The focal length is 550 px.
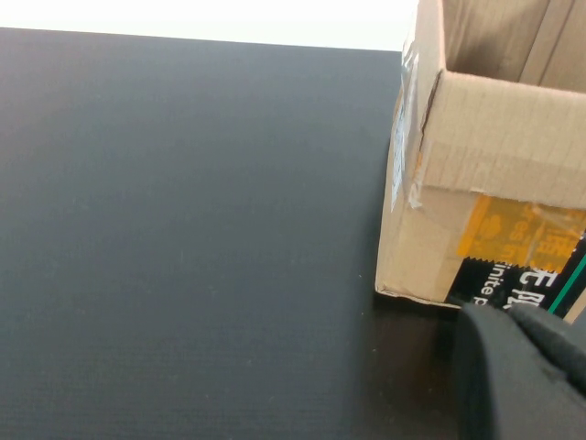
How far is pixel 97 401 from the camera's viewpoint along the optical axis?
25.7 centimetres

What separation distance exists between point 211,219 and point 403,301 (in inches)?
5.18

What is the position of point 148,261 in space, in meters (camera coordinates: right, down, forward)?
(-0.083, 0.017, 0.326)

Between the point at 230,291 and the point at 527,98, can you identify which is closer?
the point at 527,98

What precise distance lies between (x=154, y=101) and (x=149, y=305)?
226mm

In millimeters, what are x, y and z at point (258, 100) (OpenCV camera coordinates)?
(-27, -114, 480)

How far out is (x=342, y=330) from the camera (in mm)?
296

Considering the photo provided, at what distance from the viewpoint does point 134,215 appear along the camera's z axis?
1.166ft

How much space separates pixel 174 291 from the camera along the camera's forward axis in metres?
0.310

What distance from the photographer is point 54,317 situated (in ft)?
0.957

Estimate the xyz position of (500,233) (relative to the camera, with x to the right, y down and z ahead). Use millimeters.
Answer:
(100, 0, 265)

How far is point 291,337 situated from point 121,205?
150 mm

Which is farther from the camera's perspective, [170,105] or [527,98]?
[170,105]

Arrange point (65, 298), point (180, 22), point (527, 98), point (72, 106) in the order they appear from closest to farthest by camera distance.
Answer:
point (527, 98)
point (65, 298)
point (72, 106)
point (180, 22)

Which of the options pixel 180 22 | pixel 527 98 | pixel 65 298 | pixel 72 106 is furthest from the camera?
pixel 180 22

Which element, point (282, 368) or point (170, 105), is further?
point (170, 105)

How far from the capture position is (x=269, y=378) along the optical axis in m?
0.272

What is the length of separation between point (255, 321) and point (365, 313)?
0.199ft

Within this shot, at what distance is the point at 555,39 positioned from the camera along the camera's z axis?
0.381 metres

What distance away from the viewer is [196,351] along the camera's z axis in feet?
0.921

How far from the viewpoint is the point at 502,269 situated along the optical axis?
0.283 metres

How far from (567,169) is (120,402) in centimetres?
22.0

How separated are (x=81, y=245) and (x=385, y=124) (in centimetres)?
26.0
